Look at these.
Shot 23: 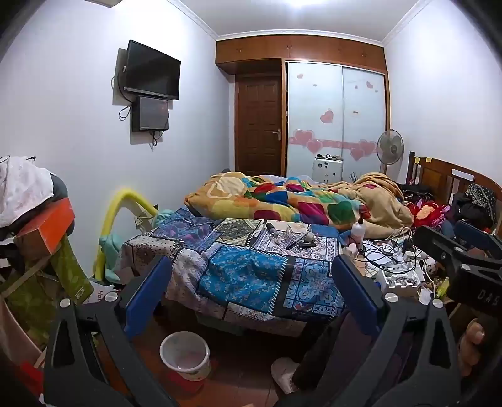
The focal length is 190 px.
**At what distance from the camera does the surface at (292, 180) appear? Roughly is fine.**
Roughly 148 cm.

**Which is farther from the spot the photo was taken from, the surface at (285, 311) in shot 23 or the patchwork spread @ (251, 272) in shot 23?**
The patchwork spread @ (251, 272) in shot 23.

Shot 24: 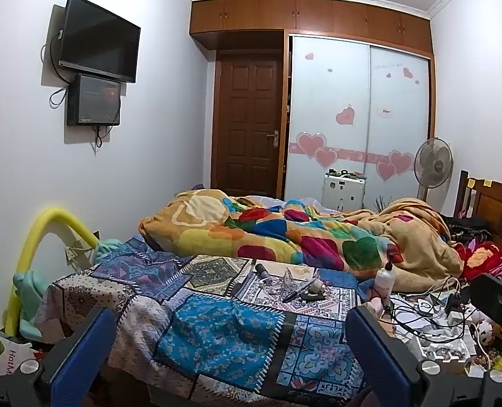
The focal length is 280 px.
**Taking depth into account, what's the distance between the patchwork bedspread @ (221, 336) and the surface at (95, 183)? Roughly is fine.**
Roughly 135 cm.

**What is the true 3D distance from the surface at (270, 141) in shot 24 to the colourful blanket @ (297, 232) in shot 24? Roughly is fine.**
Roughly 235 cm.

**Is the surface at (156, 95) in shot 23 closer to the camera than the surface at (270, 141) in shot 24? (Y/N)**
Y.

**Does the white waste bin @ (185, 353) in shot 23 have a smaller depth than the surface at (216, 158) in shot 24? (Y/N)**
Y.

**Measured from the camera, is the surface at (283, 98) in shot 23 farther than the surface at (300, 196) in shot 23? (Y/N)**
Y.

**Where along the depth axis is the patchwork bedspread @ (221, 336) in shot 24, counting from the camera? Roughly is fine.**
Roughly 58 cm.

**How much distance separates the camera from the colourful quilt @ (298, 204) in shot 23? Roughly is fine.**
Roughly 99 cm.

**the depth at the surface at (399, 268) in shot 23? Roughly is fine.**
Roughly 60 cm.

